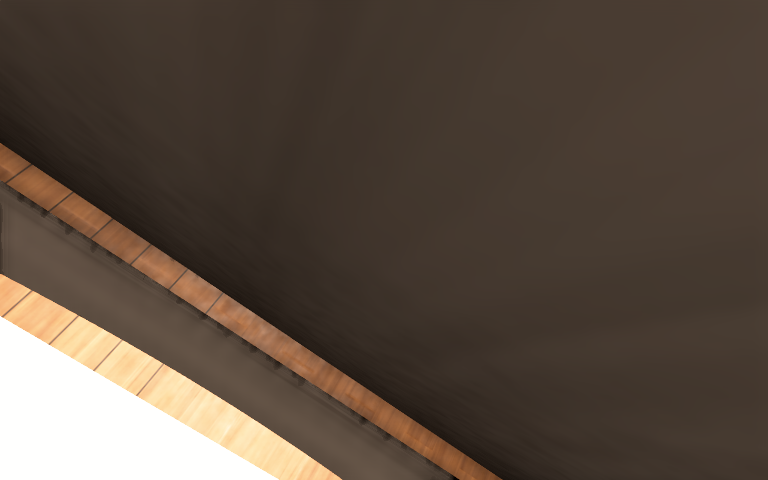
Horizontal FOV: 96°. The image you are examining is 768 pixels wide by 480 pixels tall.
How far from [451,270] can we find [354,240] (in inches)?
2.50

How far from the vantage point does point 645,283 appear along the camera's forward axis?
0.362ft

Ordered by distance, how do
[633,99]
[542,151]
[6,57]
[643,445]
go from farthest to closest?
[6,57], [643,445], [542,151], [633,99]

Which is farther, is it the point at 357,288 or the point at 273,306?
the point at 273,306

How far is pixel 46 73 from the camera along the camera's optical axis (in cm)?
25.8

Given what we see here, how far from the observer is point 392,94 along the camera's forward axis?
0.103 m

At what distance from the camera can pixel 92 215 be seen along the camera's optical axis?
1.024m

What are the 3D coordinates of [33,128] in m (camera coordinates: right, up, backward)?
(-0.496, 0.158, -0.487)

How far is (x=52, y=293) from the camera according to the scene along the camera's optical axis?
0.016m

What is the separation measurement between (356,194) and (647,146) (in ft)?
0.363

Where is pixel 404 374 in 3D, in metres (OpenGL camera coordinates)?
(0.031, -0.201, -0.513)

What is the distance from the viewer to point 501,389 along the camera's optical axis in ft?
0.983

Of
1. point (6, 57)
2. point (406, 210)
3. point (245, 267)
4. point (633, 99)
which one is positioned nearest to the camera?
point (633, 99)

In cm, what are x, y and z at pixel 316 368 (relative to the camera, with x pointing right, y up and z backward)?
(-22.6, -43.1, -115.2)

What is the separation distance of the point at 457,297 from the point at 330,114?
12.1 cm

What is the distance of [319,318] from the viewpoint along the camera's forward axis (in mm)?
509

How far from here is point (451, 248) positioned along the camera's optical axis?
0.155 metres

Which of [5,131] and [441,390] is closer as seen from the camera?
[441,390]

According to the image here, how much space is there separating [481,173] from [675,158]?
0.047 metres

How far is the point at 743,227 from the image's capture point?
8.0 cm

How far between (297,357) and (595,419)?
3.396 feet

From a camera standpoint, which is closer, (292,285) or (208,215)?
(208,215)

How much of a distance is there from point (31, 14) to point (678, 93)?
11.63 inches
